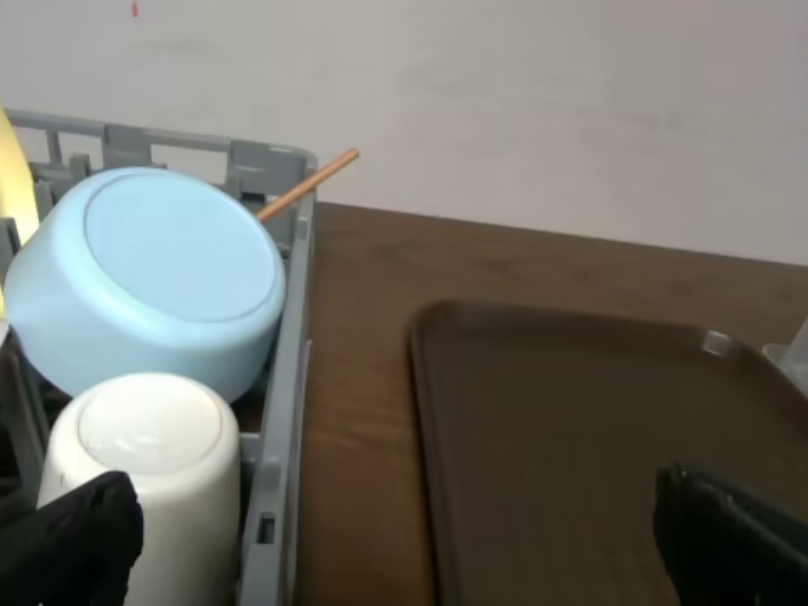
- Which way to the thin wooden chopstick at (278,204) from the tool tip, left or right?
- left
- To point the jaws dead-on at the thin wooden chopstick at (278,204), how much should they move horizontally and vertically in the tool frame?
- left: 7.2 centimeters, down: 2.5 centimeters
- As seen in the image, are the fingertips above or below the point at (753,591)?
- above
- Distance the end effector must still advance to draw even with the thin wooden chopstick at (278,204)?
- 27.4 centimeters
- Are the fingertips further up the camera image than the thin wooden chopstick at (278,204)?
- no
